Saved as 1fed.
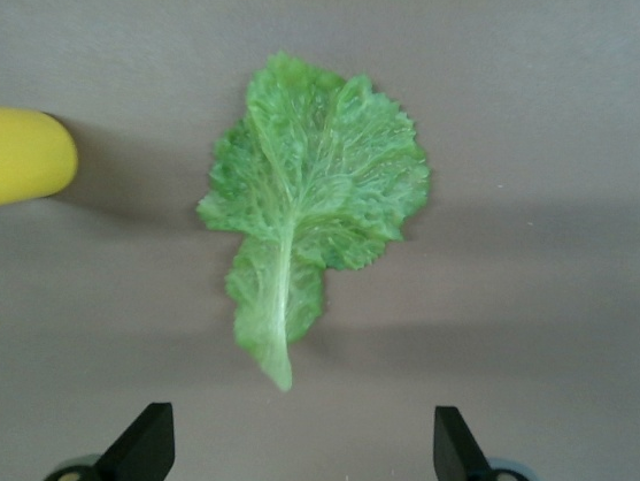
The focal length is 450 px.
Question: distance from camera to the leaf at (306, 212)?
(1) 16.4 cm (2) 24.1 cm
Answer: (2)

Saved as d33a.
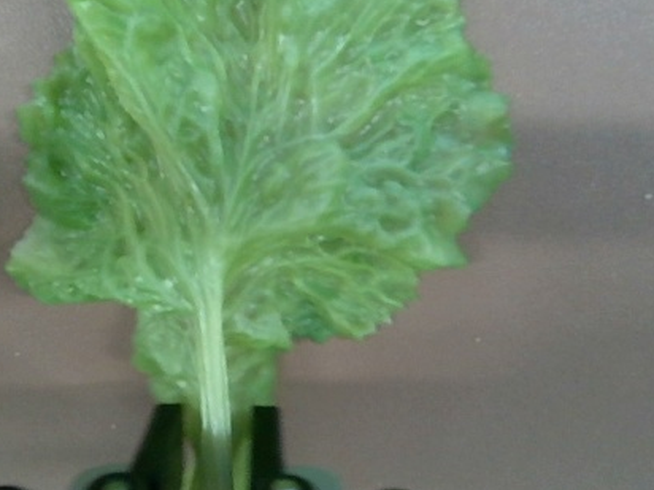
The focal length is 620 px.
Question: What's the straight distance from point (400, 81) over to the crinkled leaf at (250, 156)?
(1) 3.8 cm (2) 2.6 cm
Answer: (1)

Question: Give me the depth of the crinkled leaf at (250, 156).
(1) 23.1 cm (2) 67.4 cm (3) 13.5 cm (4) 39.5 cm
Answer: (3)

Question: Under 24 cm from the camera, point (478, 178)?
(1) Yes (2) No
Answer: (1)

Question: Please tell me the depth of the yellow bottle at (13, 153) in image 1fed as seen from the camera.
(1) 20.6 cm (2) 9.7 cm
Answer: (1)

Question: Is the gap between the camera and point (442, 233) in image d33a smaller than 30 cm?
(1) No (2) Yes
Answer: (2)

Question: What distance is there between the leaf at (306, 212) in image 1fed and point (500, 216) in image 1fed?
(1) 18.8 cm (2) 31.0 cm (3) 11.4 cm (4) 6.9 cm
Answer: (3)

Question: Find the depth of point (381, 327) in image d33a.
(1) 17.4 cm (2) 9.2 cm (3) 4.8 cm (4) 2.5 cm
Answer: (1)

